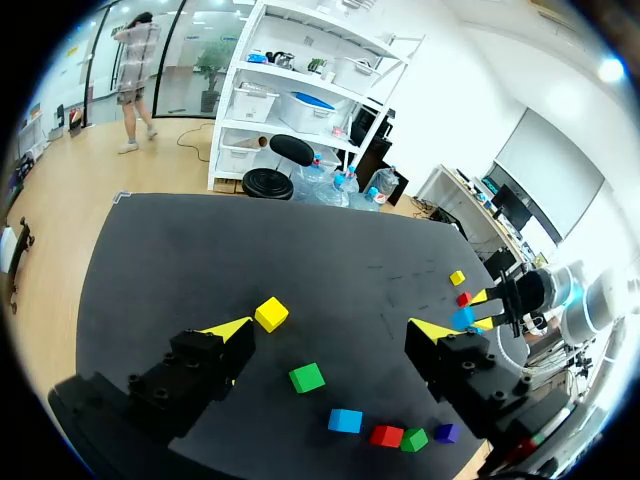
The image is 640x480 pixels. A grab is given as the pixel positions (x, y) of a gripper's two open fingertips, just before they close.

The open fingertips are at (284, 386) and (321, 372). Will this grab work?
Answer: Yes

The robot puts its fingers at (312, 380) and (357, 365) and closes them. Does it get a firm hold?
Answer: No

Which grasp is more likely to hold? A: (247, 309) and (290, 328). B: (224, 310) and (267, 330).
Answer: A

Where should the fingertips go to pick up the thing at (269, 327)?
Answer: [[256, 304], [283, 331]]

